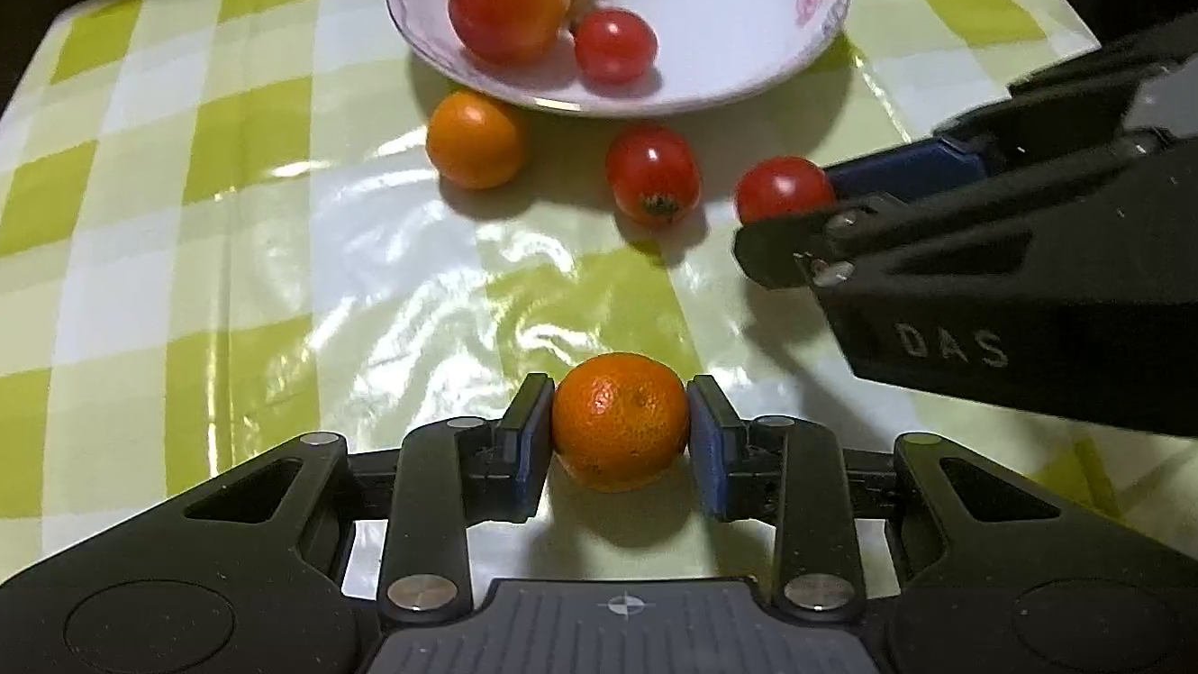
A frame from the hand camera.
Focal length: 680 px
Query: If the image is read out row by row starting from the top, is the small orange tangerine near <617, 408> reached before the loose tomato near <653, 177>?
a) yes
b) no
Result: b
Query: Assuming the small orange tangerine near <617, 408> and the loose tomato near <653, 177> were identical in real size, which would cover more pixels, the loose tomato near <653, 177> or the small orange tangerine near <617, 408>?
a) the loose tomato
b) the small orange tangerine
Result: b
